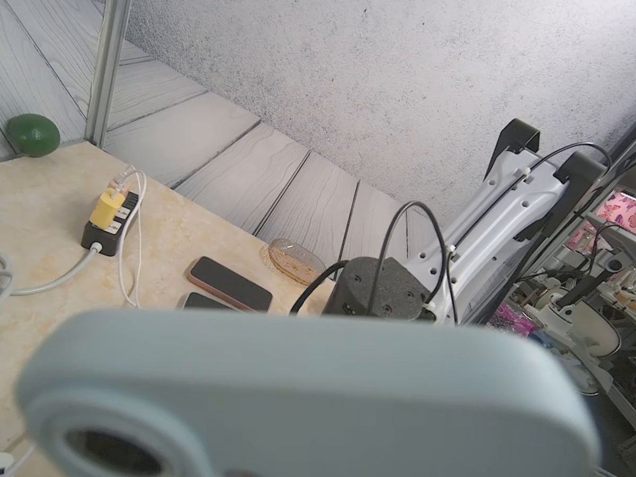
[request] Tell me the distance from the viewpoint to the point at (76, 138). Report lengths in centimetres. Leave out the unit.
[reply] 70.7
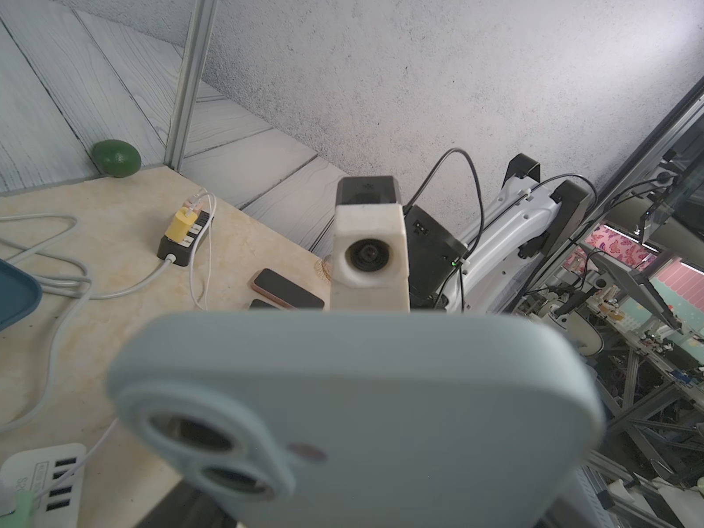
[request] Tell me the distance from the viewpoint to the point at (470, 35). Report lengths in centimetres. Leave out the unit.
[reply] 66.7
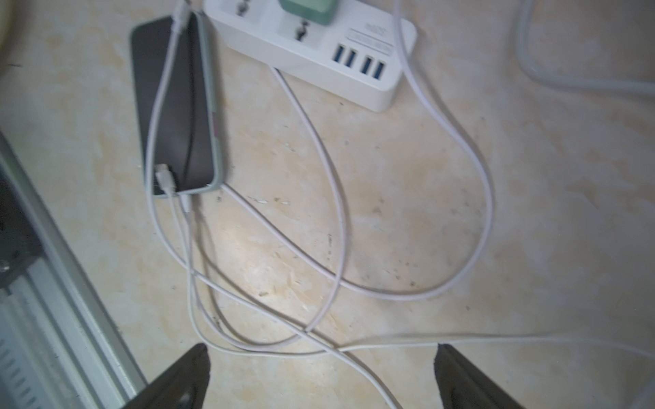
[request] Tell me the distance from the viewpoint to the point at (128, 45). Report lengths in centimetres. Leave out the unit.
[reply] 22.3
